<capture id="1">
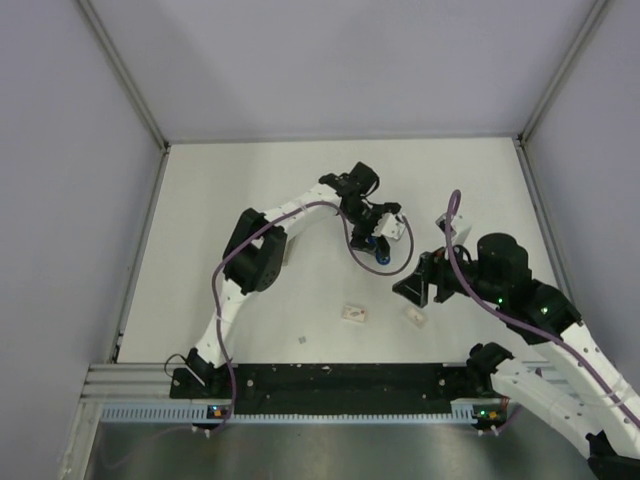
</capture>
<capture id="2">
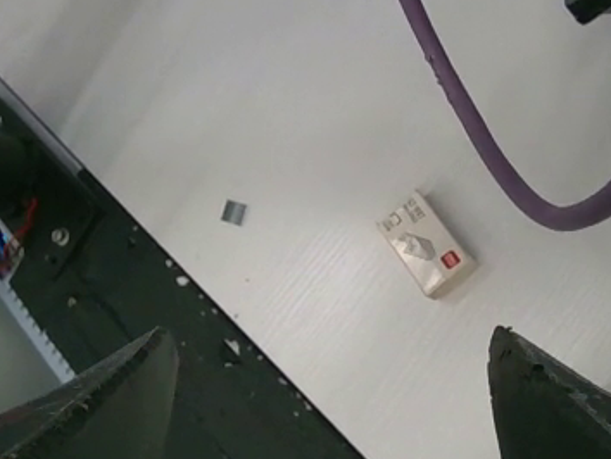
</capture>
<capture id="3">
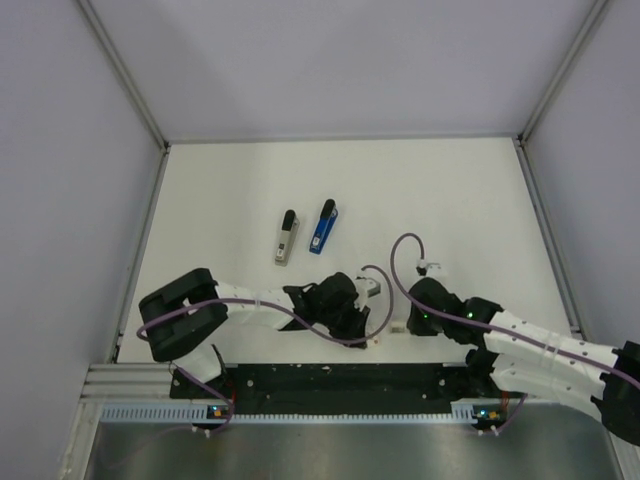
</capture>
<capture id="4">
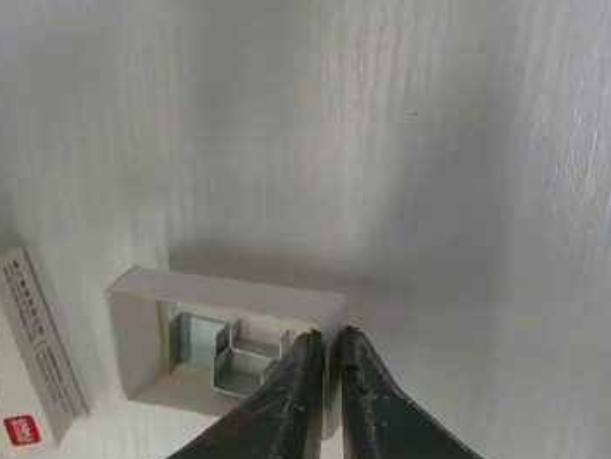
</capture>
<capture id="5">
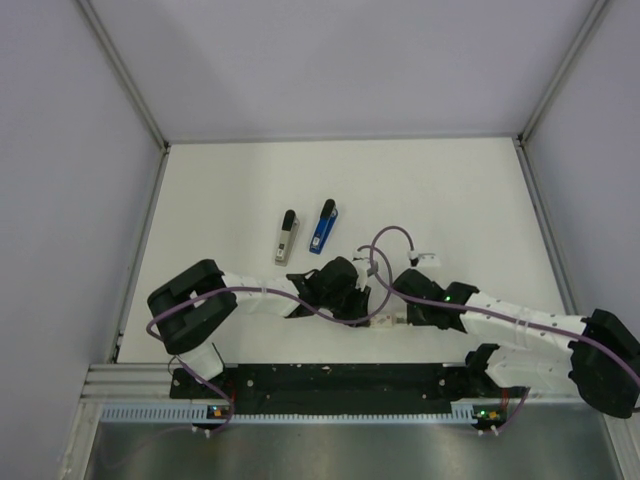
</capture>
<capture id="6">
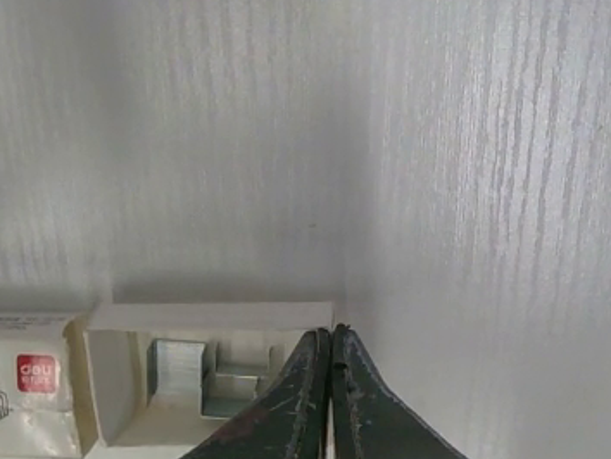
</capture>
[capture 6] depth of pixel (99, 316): 15.3 cm.
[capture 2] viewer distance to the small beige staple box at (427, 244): 36.4 cm.
